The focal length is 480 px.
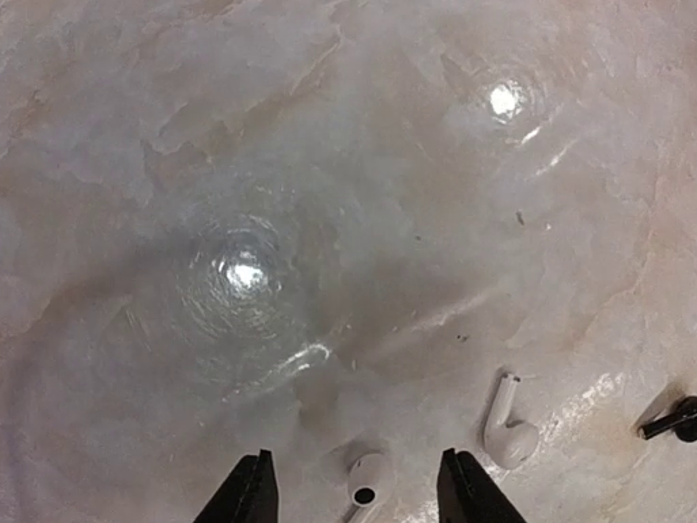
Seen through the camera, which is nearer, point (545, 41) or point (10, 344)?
point (10, 344)

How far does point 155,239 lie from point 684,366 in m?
0.205

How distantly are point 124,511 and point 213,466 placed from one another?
0.133 feet

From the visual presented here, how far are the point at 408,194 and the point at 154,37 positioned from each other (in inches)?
4.34

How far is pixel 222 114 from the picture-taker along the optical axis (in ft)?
0.506

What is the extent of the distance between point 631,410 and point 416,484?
0.086m

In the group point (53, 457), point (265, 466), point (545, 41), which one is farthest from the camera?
point (545, 41)

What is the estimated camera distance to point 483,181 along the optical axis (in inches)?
6.21

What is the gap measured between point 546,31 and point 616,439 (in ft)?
0.526

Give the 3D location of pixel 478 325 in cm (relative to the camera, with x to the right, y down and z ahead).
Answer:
(4.3, 2.1, 15.4)

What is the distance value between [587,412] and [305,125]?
142mm

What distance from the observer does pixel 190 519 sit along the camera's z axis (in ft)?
0.470

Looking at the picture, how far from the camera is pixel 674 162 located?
0.538ft

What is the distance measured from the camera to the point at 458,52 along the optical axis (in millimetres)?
161

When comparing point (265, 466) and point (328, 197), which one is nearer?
point (265, 466)

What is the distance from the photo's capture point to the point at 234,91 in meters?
0.155

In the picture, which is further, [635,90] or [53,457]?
[635,90]

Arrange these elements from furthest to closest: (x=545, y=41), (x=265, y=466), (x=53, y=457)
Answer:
(x=545, y=41)
(x=53, y=457)
(x=265, y=466)

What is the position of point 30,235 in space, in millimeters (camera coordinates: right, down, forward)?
(-115, -8, 147)

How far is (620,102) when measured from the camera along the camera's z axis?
164mm

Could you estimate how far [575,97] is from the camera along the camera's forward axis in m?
0.163

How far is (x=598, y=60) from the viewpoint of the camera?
0.542 ft

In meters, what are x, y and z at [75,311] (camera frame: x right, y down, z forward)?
(-0.094, 0.018, 0.146)
